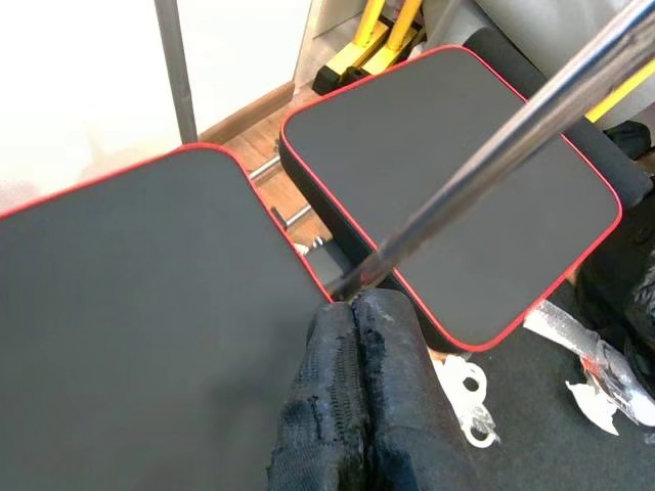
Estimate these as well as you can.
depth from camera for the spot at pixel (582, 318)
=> Estimated at 950 mm.
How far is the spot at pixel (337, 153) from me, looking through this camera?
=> Around 428 mm.
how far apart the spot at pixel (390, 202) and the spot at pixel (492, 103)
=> Close to 211 mm.
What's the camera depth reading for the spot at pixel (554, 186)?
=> 459 mm from the camera.
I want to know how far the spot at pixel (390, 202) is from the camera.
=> It's about 414 mm away.
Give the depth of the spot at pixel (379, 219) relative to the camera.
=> Roughly 402 mm from the viewpoint.
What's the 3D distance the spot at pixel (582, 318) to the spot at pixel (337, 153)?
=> 822 mm
